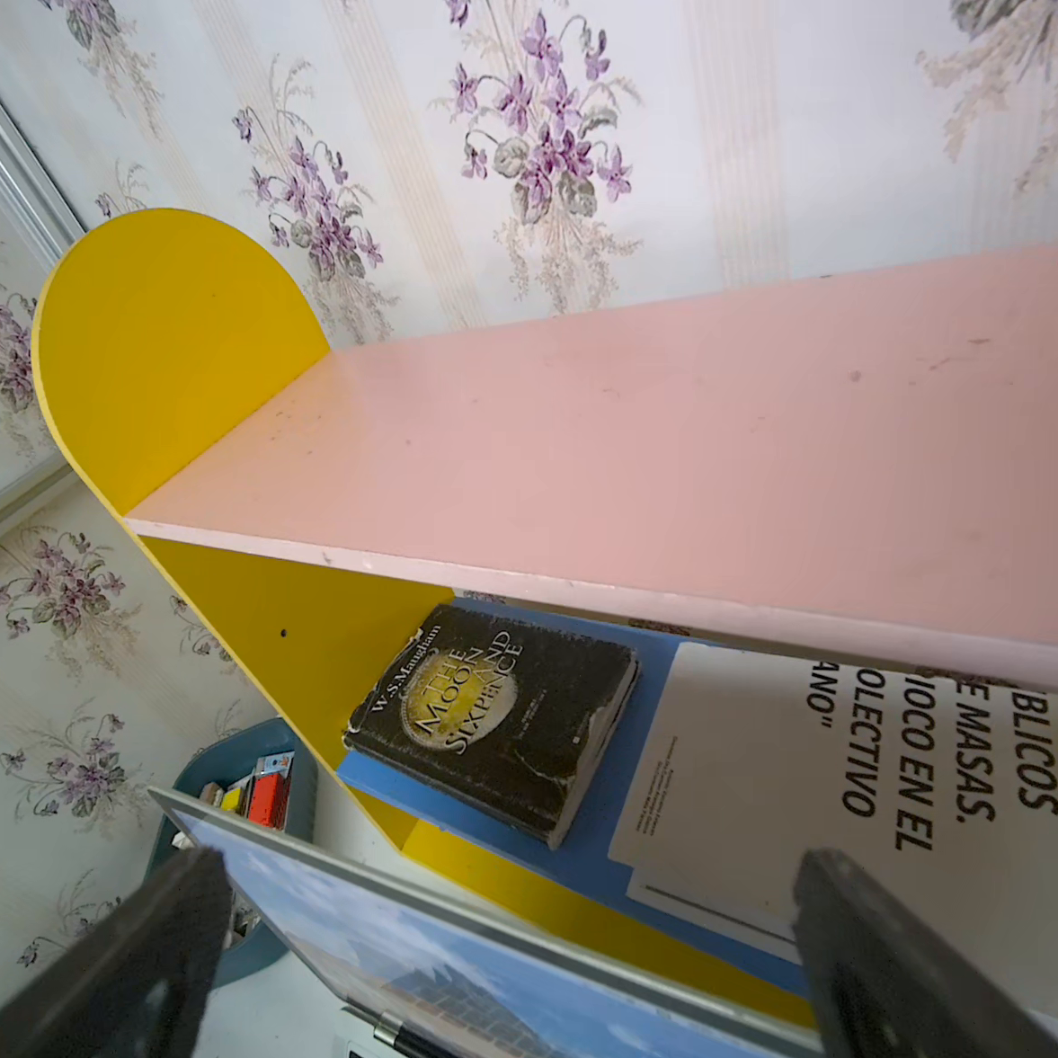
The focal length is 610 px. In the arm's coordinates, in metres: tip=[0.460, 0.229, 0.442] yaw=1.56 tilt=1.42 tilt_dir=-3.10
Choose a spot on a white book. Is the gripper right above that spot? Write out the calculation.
White book: pixel (870, 822)
Where the gripper would land: (561, 972)
Gap right in the image: about 0.113 m
Gap up in the image: about 0.127 m
Image right, in the arm's axes = (cos(yaw), sin(yaw)) = (cos(1.56), sin(1.56)) = (0.011, 1.000)
Image up, in the arm's axes = (-sin(yaw), cos(yaw)) = (-1.000, 0.011)
Move = gap right * image right + gap up * image up = 0.113 * (0.011, 1.000) + 0.127 * (-1.000, 0.011) = (-0.126, 0.114) m
New position = tip + move = (0.460, 0.229) + (-0.126, 0.114) = (0.334, 0.343) m
Distance to move = sqrt((-0.126)^2 + 0.114^2) = 0.170 m
Lined up (within 0.02 m)? 0.170 >= 0.02, so no
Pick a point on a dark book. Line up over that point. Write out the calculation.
Dark book: pixel (493, 715)
Where the gripper would land: (561, 972)
Gap right in the image: about -0.103 m
Gap up in the image: about 0.266 m
Image right, in the arm's axes = (cos(yaw), sin(yaw)) = (cos(1.56), sin(1.56)) = (0.011, 1.000)
Image up, in the arm's axes = (-sin(yaw), cos(yaw)) = (-1.000, 0.011)
Move = gap right * image right + gap up * image up = -0.103 * (0.011, 1.000) + 0.266 * (-1.000, 0.011) = (-0.267, -0.100) m
New position = tip + move = (0.460, 0.229) + (-0.267, -0.100) = (0.193, 0.129) m
Distance to move = sqrt((-0.267)^2 + (-0.100)^2) = 0.285 m
Lined up already (within 0.02 m)? 0.285 >= 0.02, so no
